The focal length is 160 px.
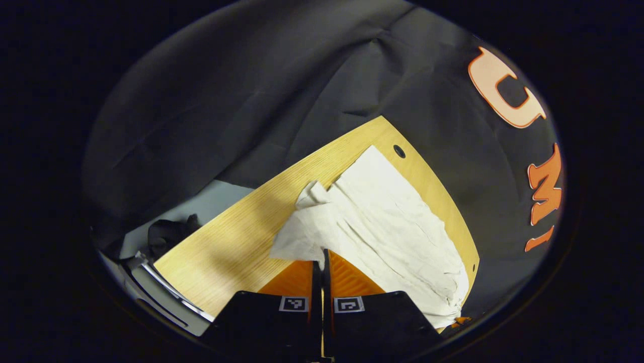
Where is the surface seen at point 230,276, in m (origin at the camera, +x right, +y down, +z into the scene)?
(-0.111, 0.127, 0.142)

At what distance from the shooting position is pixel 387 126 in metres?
0.520

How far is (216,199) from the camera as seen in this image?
0.831m

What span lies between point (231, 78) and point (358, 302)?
50.3 centimetres

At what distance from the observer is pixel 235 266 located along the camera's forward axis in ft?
0.500

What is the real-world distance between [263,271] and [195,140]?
51.9 centimetres

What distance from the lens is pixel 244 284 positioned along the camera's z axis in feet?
0.475

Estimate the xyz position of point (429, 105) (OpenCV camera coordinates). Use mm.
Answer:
(371, -309, 398)

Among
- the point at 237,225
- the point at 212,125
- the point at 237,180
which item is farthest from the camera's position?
the point at 237,180

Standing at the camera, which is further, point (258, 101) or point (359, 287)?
point (258, 101)

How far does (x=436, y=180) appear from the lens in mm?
512

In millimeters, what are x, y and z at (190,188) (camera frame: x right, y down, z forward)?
(-681, 24, 636)

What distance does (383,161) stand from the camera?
0.377 metres

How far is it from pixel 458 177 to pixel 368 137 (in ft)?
1.496

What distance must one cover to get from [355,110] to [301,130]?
0.209 meters

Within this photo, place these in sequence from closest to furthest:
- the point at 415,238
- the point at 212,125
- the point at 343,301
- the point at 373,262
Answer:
1. the point at 343,301
2. the point at 373,262
3. the point at 415,238
4. the point at 212,125

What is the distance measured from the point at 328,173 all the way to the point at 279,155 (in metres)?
0.449

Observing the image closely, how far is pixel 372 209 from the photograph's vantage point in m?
0.295

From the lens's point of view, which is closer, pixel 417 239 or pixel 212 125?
pixel 417 239

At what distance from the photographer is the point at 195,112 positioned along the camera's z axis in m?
0.308

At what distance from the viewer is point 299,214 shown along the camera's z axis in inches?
8.44

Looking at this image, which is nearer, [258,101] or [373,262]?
[373,262]

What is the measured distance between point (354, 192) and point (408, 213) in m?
0.165
